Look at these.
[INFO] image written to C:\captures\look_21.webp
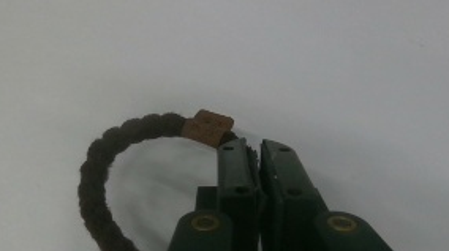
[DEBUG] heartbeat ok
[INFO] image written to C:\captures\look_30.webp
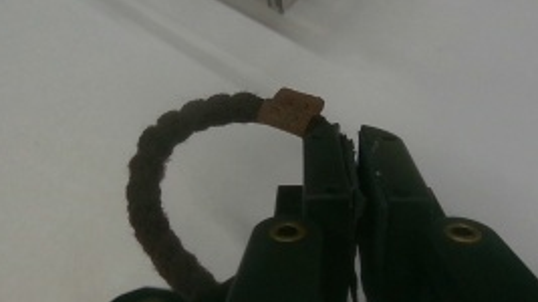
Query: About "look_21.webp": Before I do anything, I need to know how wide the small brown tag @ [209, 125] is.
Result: 1.1 centimeters
